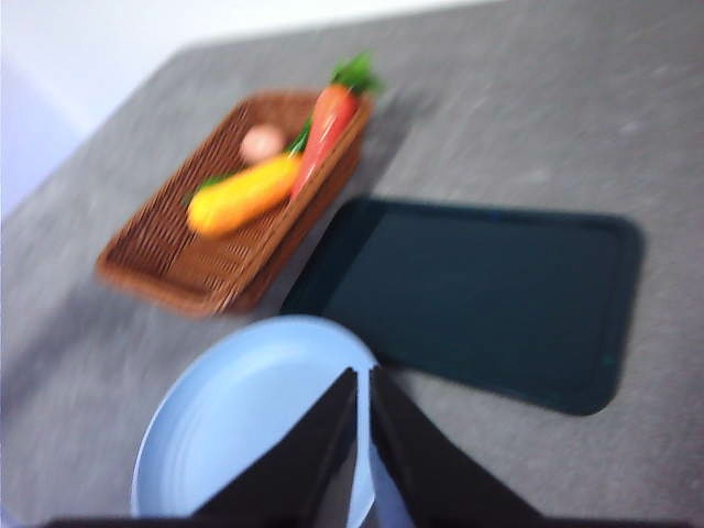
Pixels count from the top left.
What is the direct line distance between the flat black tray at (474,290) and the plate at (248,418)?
20.2 cm
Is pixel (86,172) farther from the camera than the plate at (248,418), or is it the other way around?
pixel (86,172)
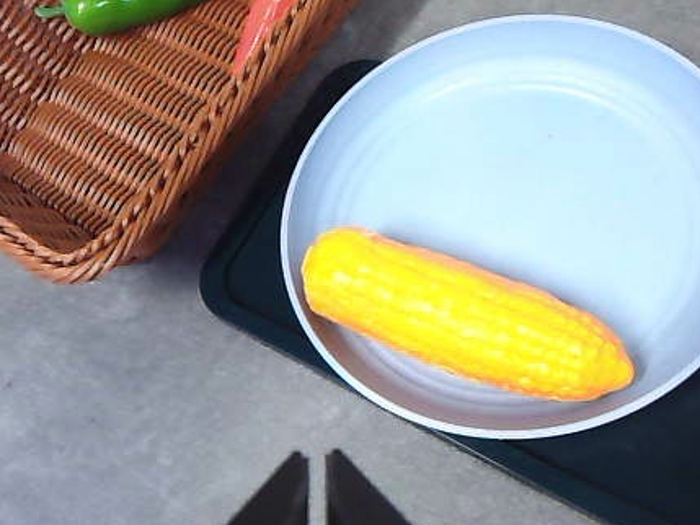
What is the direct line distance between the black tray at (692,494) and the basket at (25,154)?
38.1 cm
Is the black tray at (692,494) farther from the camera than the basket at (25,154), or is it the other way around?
the basket
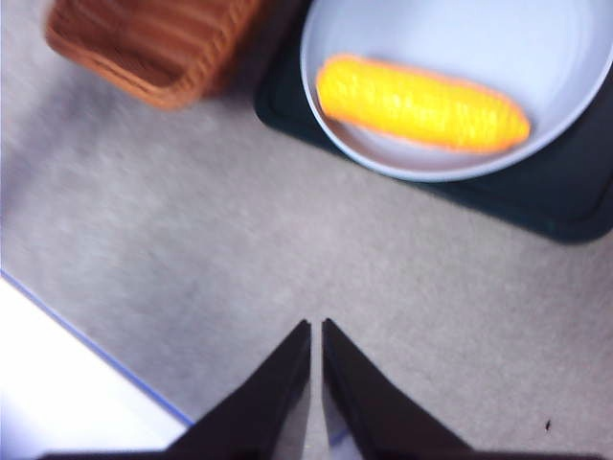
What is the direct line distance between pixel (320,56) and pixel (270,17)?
8.0 cm
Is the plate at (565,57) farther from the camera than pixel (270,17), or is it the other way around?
pixel (270,17)
